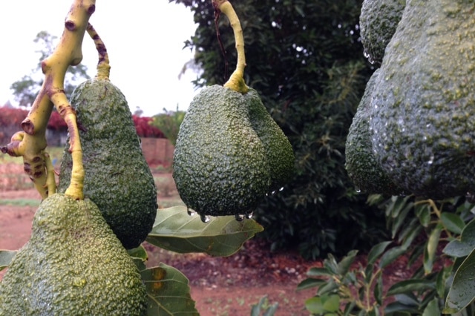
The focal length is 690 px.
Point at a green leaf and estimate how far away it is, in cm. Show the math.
Location: (200, 233)
Endpoints: (152, 230), (262, 230)
Size in pixels = 262 - 152 = 110 px
Actual size ≈ 8.8 cm
Distance = focal length × actual size / size in pixels = 690 × 8.8 / 110 = 55.2 cm
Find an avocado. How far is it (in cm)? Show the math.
Location: (113, 162)
Endpoints: (89, 80), (136, 246)
Size in pixels = √((136 - 89)² + (246 - 80)²) = 173 px
Actual size ≈ 11.9 cm
Distance = focal length × actual size / size in pixels = 690 × 11.9 / 173 = 47.5 cm
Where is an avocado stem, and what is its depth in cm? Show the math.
Location: (102, 54)
Endpoints: (90, 23), (107, 79)
Size in pixels = √((107 - 90)² + (79 - 23)²) = 59 px
Actual size ≈ 4.1 cm
Distance = focal length × actual size / size in pixels = 690 × 4.1 / 59 = 47.9 cm
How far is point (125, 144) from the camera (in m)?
0.486
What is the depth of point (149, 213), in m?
0.478
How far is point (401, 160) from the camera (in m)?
0.380
